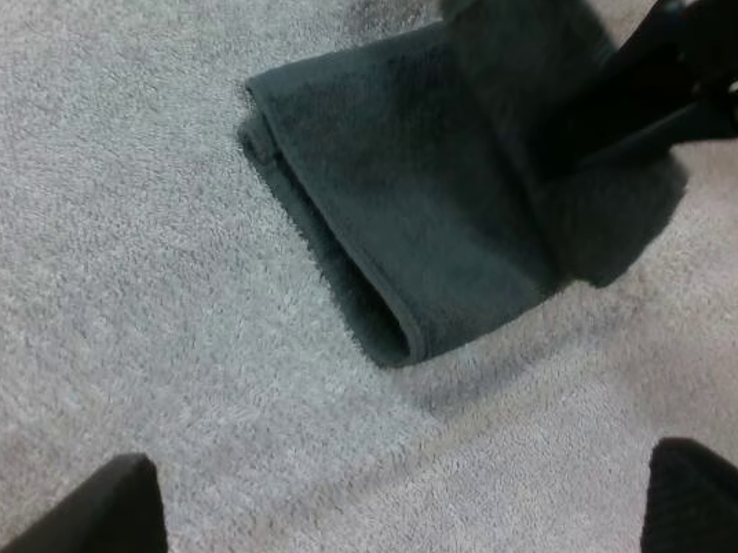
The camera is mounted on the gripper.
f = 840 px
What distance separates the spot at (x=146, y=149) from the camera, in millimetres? 325 millimetres
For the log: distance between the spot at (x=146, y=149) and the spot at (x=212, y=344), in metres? 0.080 metres
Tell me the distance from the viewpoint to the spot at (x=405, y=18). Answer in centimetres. 40.3 centimetres
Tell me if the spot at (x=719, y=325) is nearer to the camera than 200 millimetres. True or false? false
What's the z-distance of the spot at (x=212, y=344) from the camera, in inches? 12.2 inches
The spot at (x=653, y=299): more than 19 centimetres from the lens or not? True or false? true
